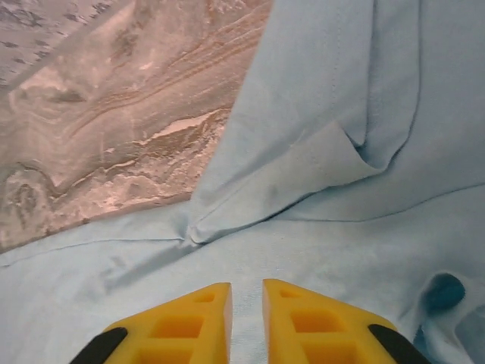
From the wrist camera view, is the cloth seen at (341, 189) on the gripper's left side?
No.

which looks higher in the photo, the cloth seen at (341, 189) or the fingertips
The cloth seen at (341, 189).

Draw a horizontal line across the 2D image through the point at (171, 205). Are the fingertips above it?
No.

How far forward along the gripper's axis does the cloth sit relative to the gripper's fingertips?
5.0 cm.

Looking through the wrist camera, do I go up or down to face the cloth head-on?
Up.

